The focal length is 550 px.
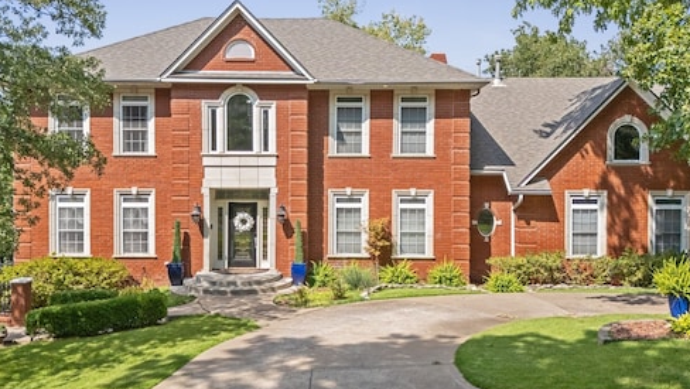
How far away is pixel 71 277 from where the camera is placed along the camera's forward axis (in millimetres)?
16659

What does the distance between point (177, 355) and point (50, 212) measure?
11.1 meters

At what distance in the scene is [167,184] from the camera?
62.2 ft

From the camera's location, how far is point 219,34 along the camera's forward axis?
59.7 ft

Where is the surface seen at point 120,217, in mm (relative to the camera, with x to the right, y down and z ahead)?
(-7709, 772, 18977)

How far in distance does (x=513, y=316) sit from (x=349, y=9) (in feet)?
96.3

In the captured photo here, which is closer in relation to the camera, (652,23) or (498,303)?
(652,23)

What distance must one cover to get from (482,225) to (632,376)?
11.5 meters

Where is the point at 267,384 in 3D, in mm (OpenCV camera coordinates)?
(-1208, 2960, 8746)

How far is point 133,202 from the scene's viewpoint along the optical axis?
1900 cm

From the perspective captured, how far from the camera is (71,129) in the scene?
61.0 ft

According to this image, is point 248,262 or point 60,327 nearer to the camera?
point 60,327

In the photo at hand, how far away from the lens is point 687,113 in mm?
12494

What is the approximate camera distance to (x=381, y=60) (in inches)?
779

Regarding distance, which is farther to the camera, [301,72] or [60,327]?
[301,72]

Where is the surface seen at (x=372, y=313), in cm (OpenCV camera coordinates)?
(70, 301, 1419)

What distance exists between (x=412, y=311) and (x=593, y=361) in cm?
565

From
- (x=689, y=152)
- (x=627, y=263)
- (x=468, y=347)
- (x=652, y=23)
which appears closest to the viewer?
(x=468, y=347)

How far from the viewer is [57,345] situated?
39.8ft

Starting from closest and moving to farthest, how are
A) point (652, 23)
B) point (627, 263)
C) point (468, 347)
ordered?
point (468, 347)
point (652, 23)
point (627, 263)

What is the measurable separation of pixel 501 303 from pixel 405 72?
8.31 m

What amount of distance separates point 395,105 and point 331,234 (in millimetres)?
4969

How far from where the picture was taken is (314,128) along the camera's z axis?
1914 centimetres
